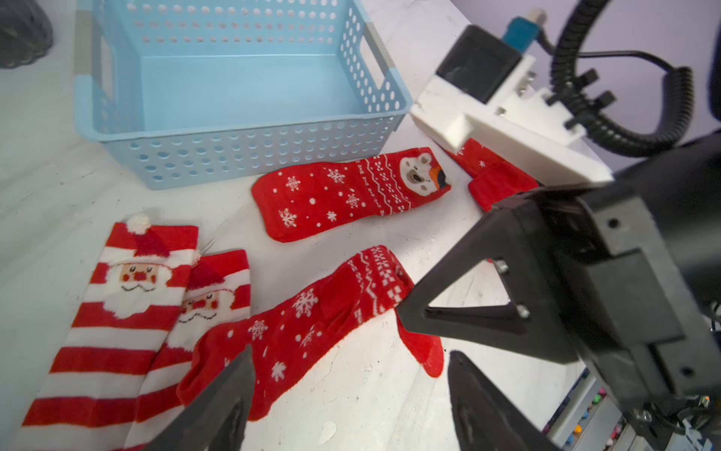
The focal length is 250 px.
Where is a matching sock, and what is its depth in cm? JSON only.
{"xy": [494, 188], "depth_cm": 36.0}
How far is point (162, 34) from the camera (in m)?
0.30
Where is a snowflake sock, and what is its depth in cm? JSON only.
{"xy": [314, 198], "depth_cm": 29.3}
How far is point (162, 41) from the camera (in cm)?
30.5
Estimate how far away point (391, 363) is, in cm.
24.7
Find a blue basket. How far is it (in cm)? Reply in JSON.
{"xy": [219, 90], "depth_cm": 32.7}
